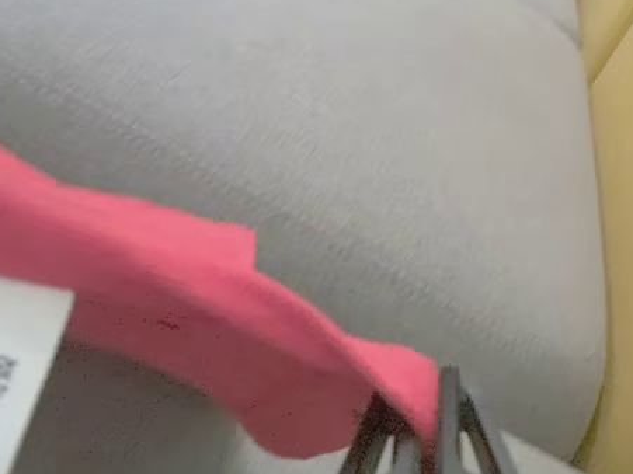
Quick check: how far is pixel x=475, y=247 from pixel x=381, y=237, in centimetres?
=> Somewhere around 7.3 centimetres.
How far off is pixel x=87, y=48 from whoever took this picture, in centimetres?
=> Estimated at 47.9 centimetres.
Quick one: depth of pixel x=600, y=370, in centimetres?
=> Roughly 46.9 centimetres from the viewpoint.
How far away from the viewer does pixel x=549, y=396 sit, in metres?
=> Looks like 0.445 metres.
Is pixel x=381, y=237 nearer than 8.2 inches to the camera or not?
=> no
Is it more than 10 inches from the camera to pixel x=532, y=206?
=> yes
